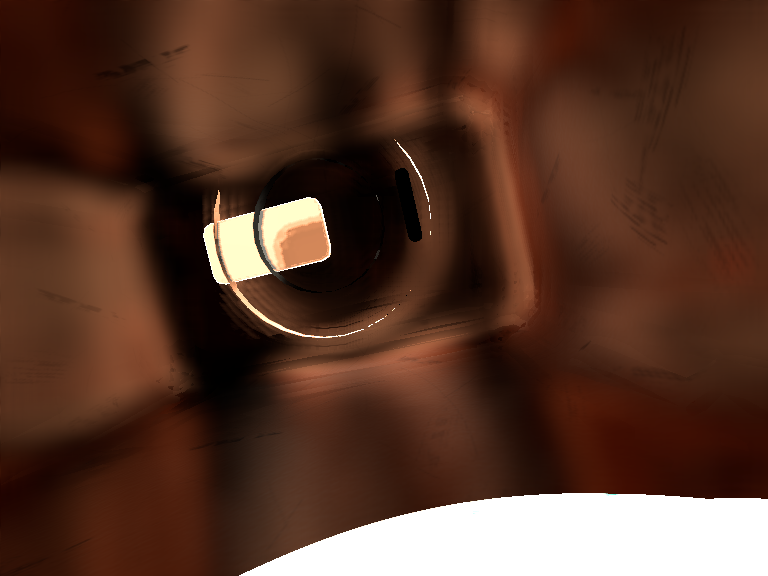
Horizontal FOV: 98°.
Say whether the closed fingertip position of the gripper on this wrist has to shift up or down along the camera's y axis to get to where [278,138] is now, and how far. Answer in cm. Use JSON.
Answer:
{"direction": "up", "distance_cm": 2.9}

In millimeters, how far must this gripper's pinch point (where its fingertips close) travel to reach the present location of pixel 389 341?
100

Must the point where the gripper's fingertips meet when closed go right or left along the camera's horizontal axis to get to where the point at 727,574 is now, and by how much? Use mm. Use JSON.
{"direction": "right", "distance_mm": 39}

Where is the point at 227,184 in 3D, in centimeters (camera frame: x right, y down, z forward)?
(-2.9, -1.9, 6.3)

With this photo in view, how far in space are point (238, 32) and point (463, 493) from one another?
1.70 inches

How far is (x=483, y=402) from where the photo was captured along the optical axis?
30mm

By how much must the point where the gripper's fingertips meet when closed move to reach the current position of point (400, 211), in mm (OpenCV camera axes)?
(-1, -18, -98)

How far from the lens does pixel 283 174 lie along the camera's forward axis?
6.2cm

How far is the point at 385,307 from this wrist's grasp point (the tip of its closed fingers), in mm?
97

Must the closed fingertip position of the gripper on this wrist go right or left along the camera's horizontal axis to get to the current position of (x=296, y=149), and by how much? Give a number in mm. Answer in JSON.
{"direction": "left", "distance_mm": 19}

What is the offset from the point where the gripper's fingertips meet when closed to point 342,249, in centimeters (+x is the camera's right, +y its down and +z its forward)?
(-1.2, -1.1, -9.6)

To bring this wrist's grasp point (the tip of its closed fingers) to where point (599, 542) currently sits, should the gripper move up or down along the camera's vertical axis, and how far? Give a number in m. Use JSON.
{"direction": "down", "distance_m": 0.032}

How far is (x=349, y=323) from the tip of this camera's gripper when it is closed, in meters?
0.097

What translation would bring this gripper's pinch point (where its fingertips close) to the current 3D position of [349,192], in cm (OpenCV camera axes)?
(-1.0, -2.2, -9.7)

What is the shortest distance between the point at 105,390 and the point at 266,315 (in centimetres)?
2.6

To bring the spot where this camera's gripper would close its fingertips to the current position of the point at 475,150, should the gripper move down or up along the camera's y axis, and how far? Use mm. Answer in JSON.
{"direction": "up", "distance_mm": 28}

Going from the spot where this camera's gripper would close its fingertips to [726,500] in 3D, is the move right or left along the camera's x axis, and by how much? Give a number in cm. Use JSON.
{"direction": "right", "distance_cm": 4.5}

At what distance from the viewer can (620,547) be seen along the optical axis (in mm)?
46

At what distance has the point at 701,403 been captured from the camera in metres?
0.019

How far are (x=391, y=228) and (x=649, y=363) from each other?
4.4cm
